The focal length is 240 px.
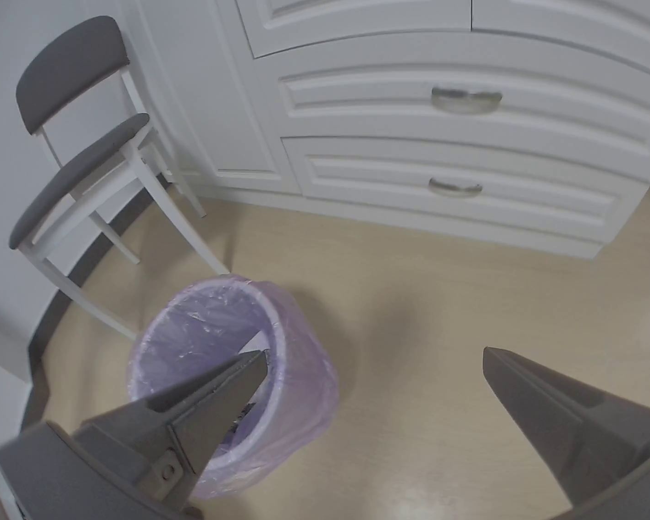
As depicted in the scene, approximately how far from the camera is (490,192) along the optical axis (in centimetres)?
38.4

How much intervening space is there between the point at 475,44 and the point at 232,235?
79.3cm

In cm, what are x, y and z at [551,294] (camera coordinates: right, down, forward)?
(48.3, 8.9, 37.4)

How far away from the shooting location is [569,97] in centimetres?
17.8

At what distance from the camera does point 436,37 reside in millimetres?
225

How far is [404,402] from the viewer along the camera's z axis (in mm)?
372

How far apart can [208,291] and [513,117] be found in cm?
52.4

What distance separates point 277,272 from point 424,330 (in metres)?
0.39

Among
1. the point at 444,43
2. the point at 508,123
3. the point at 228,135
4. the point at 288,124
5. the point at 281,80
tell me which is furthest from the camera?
the point at 228,135

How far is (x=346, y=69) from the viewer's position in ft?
1.07

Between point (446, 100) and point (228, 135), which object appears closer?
point (446, 100)

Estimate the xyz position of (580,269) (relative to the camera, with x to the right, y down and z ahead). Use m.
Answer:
(0.600, 0.042, 0.370)

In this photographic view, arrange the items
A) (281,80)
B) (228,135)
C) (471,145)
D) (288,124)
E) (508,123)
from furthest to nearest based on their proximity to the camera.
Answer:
(228,135) → (288,124) → (281,80) → (471,145) → (508,123)

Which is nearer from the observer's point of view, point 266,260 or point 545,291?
point 545,291

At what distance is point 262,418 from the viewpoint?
20.4cm

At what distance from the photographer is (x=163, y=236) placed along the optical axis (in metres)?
0.90

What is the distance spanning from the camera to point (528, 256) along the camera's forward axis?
1.445ft

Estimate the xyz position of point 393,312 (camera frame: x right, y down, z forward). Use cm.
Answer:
(13.9, 11.1, 47.8)

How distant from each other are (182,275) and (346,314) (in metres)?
0.55

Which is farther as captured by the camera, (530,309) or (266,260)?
(266,260)

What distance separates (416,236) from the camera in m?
0.57

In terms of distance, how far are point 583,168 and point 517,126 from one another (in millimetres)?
152

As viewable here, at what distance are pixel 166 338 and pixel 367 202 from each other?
49.5cm
